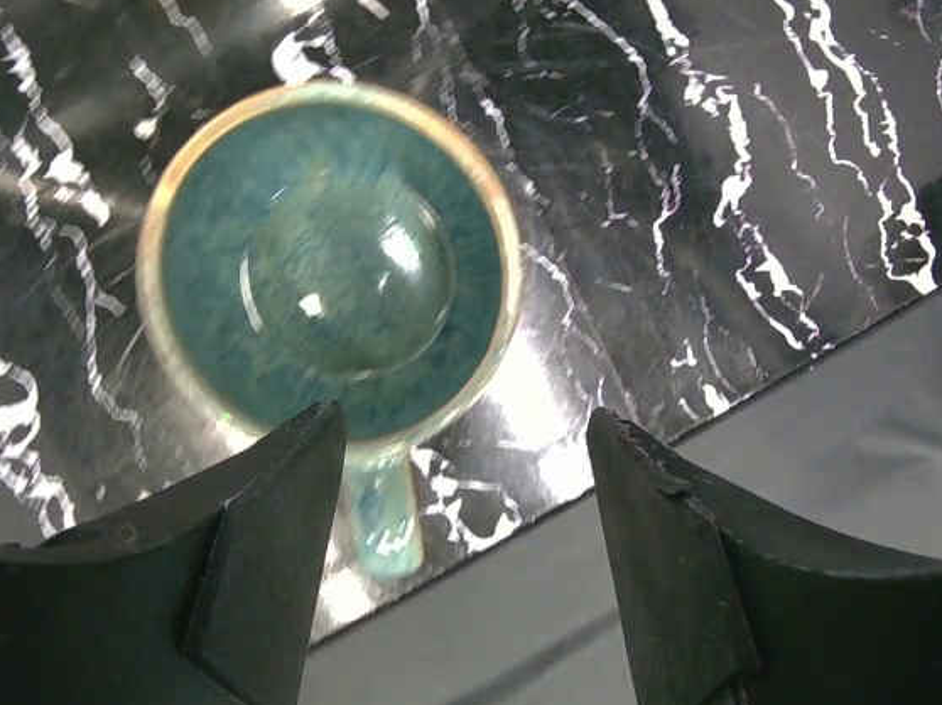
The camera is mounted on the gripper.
jaw tip to the teal-green cup at pixel <328, 263> distance:
11.5 cm.
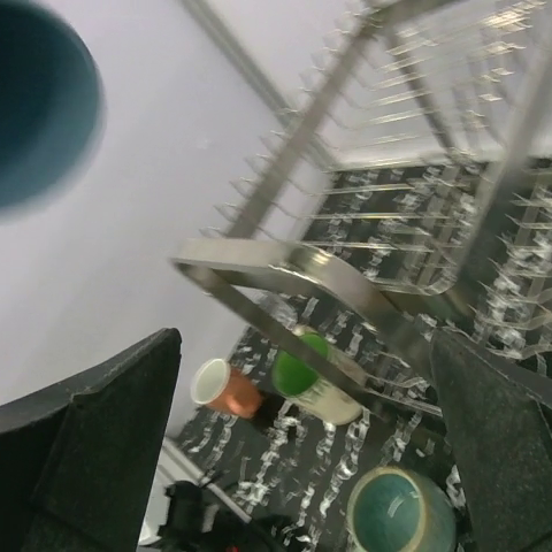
jaw tip to the rack at pixel <316, 271> distance:
9.9 cm.
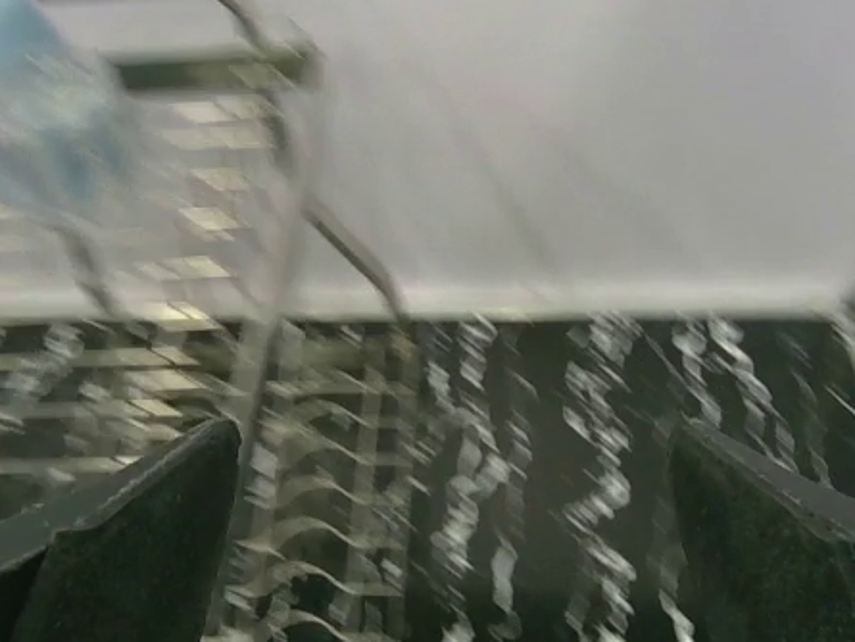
jaw tip to the tumbler at pixel <22, 74> distance:
34.0 cm.
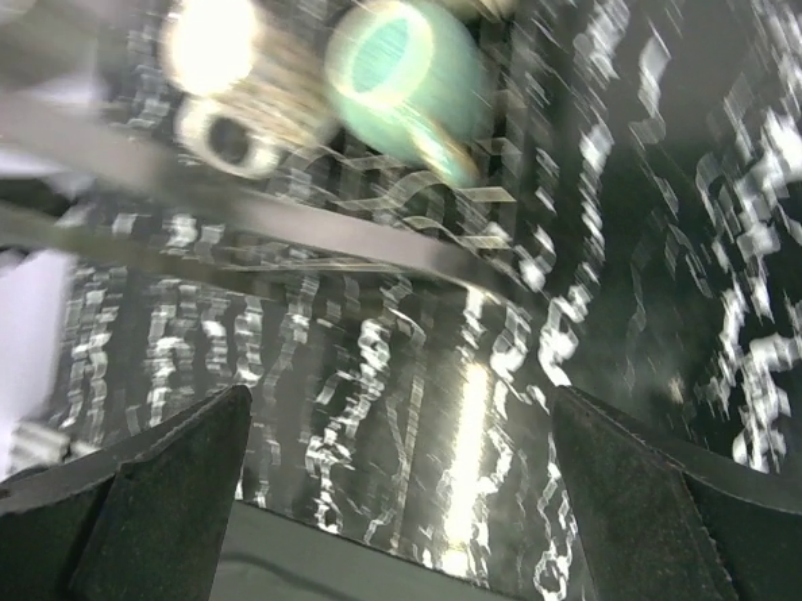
jaw tip to the teal-green mug at pixel <400, 61> distance:
27.4 cm.
